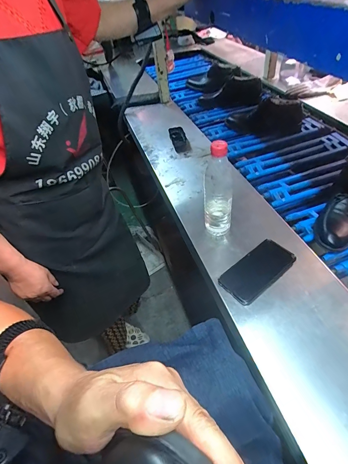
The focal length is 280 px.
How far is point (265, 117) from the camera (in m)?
1.00
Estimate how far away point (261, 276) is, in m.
0.57
